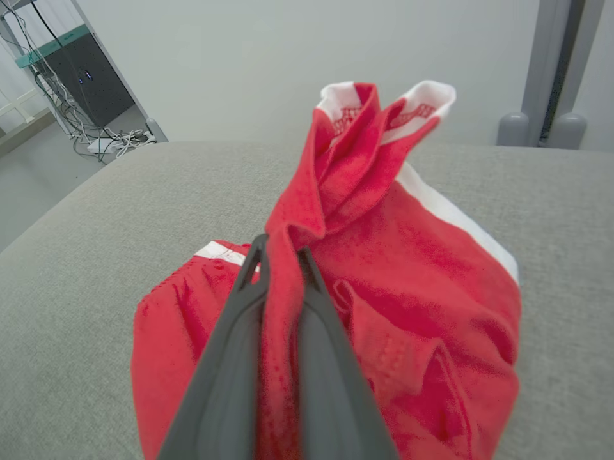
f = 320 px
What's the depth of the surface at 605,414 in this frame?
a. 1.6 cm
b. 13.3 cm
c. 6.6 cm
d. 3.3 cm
b. 13.3 cm
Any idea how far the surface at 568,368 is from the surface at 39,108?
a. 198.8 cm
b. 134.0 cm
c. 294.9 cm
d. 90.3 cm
c. 294.9 cm
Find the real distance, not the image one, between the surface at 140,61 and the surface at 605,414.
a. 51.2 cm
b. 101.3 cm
b. 101.3 cm
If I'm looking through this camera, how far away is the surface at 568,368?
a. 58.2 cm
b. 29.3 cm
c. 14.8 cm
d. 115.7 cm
c. 14.8 cm
